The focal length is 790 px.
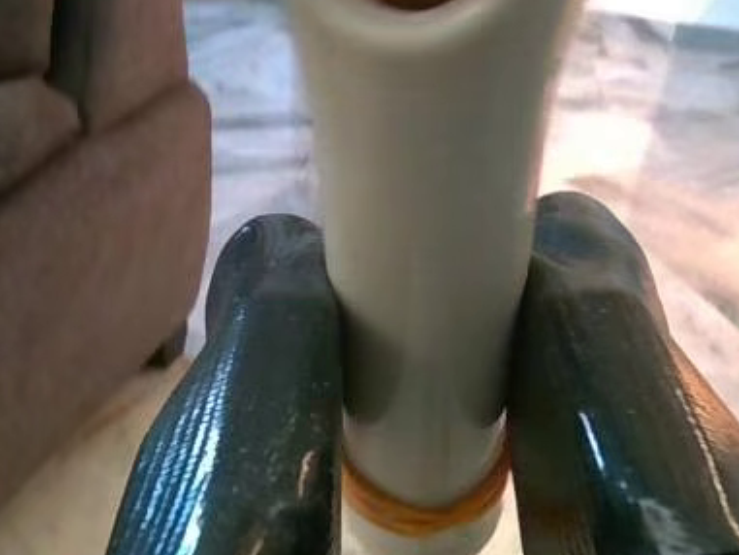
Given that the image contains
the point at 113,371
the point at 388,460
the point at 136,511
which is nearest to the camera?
the point at 136,511

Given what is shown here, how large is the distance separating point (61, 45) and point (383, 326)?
2.660 feet

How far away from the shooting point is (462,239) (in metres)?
0.071

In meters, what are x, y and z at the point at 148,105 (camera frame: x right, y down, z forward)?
(-0.248, -0.194, 0.878)

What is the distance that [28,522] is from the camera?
3.167ft

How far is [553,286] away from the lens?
78mm

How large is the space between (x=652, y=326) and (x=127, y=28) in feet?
2.780

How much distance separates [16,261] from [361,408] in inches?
29.60

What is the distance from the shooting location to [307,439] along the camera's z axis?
0.211ft

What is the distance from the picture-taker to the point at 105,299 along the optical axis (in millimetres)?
886

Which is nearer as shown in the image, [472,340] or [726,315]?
[472,340]

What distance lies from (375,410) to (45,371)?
81.7 cm

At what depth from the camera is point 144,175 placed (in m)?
0.880

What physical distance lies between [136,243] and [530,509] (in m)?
0.877

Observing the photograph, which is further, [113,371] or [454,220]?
[113,371]

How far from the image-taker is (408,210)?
69 millimetres

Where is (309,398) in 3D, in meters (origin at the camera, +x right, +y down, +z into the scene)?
(-0.005, 0.010, 0.068)

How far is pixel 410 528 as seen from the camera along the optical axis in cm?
10.3

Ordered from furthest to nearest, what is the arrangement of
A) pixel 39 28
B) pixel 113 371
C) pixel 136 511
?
pixel 113 371 > pixel 39 28 > pixel 136 511

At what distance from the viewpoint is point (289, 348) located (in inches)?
2.81

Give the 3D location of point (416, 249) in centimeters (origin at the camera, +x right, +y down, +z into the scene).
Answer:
(0.4, -0.3, 7.2)

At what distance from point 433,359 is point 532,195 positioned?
0.021m

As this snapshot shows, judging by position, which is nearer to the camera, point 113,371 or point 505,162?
point 505,162
